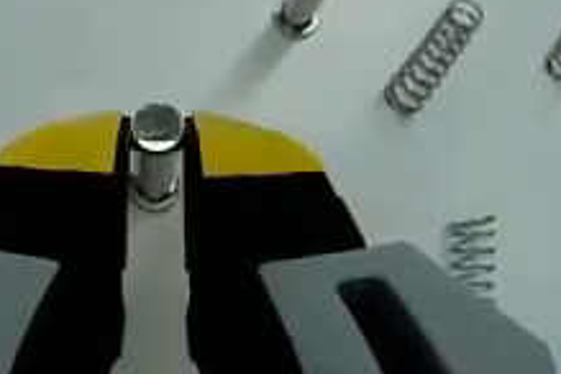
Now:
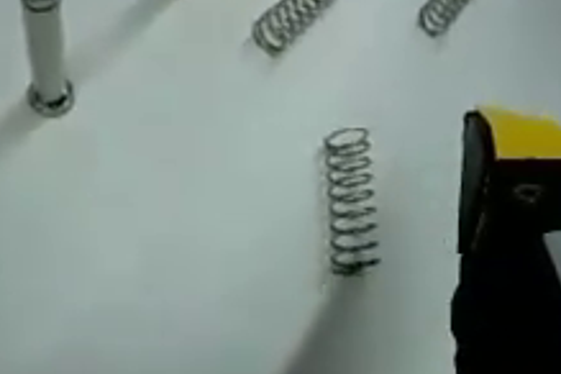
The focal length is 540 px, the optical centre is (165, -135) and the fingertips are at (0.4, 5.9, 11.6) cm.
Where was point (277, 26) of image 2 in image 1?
[413, 84]
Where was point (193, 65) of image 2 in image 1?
[317, 135]
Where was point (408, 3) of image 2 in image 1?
[535, 43]
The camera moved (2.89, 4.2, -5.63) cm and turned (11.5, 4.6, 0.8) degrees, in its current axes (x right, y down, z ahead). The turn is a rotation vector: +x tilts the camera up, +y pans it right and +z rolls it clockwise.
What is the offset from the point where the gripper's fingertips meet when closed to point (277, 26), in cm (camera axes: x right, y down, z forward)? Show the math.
In image 1: (413, 84)
Lens distortion: too large to triangulate
Depth by eye: about 20.4 cm
Right of the camera: about 4.4 cm
Down from the camera: about 6.4 cm
From the fingertips = (right, down, depth) - fingertips = (4.4, 6.4, 20.4) - (0.4, 5.9, 11.6) = (4.0, 0.5, 8.8) cm
Would the fingertips close on that exact spot? no
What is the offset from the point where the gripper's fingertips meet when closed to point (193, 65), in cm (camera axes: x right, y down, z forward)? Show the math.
In image 1: (317, 135)
Lens distortion: too large to triangulate
Depth by eye: about 19.7 cm
Right of the camera: about 1.1 cm
Down from the camera: about 7.7 cm
From the fingertips = (right, down, depth) - fingertips = (1.1, 7.7, 19.7) - (0.4, 5.9, 11.6) = (0.7, 1.8, 8.1) cm
Would the fingertips close on that exact spot? no
